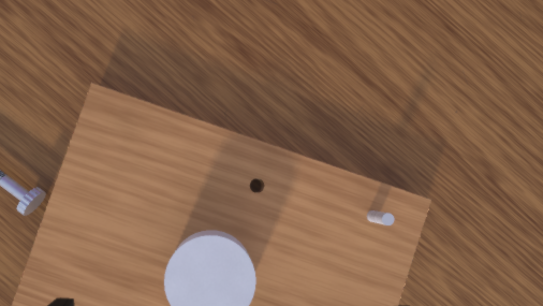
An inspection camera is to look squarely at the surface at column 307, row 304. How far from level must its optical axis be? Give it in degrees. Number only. 90
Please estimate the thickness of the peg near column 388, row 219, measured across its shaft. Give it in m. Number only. 0.006
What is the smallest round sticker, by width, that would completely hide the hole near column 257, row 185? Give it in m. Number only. 0.007
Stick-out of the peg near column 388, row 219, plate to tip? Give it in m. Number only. 0.019
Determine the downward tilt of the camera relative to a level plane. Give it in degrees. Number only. 81
